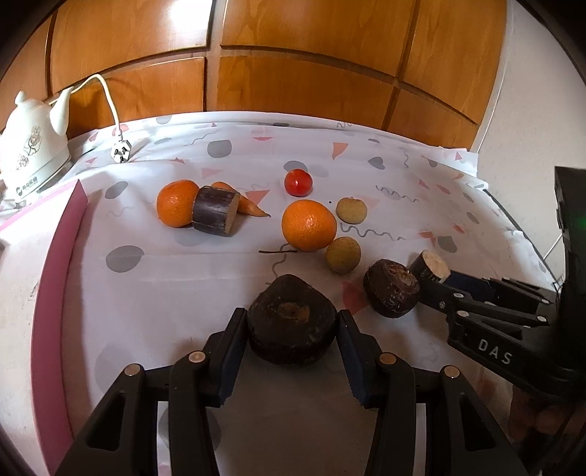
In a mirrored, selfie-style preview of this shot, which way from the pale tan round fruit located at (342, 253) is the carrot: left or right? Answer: right
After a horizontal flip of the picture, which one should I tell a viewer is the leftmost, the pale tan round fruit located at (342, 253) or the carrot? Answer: the pale tan round fruit
